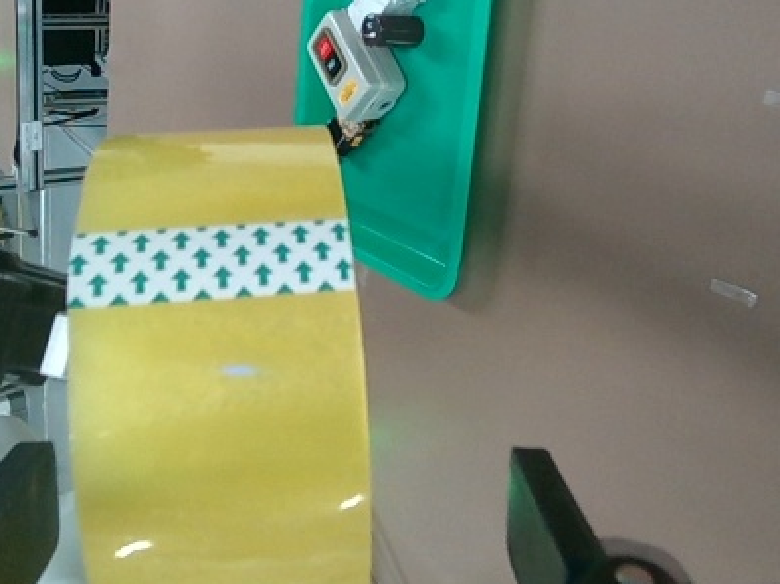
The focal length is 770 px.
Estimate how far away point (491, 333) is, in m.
0.688
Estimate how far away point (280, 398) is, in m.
0.133
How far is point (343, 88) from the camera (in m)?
0.741
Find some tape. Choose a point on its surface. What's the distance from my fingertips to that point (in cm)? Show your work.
Where the fingertips would meet: pixel (291, 464), depth ≈ 16.4 cm
Tape: pixel (220, 398), depth ≈ 13.3 cm
Ahead = object depth - fingertip depth = 13.3 - 16.4 = -3.1 cm
Right of the fingertips ≈ -1.0 cm
Down from the fingertips ≈ -2.3 cm
Straight-line distance = sqrt(ahead^2 + right^2 + down^2) = sqrt((-3.1)^2 + (-1.0)^2 + (-2.3)^2) = 4.0 cm
